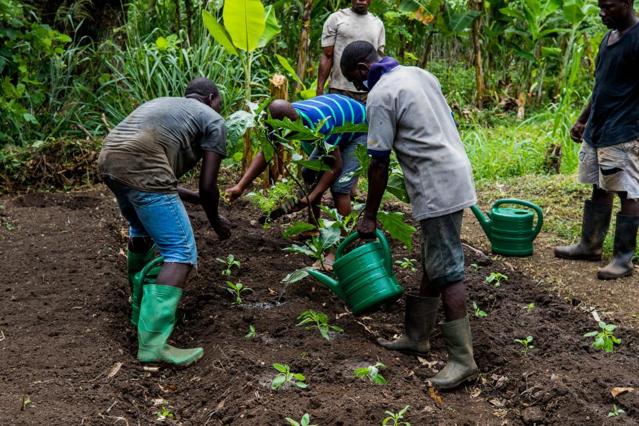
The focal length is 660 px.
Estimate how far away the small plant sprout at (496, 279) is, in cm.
468.0
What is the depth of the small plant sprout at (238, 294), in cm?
441.8
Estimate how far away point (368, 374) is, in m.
3.094
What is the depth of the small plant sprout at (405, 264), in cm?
487.5
